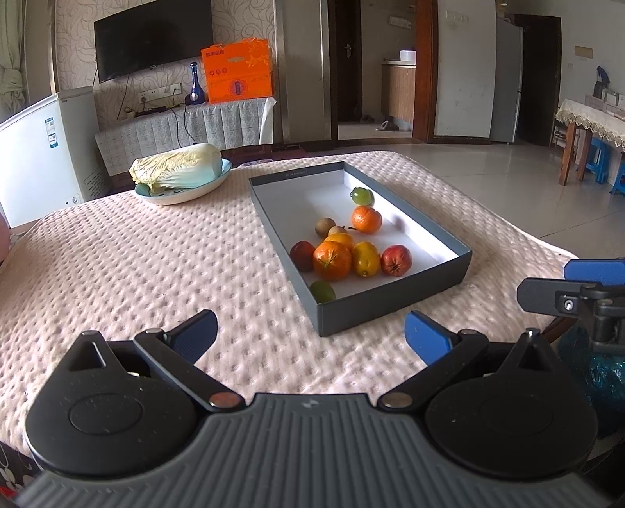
If the ratio of the length of the orange cardboard box seen at x=237, y=69 to the length of the yellow fruit seen at x=365, y=258 were reported as greater than 1, would that be an error? -> no
In a depth image where larger numbers mean farther from the camera, which would have the larger value, the red fruit seen at x=395, y=262 or the smooth round green fruit seen at x=361, y=196? -> the smooth round green fruit
If a depth image from this camera shows near things brighter, would the smooth round green fruit seen at x=361, y=196 appear darker than the red fruit seen at x=395, y=262? -> yes
A case fits the orange cardboard box seen at x=237, y=69 snugly. Would there be room to spare if the yellow fruit seen at x=365, y=258 were put in it instead? -> yes
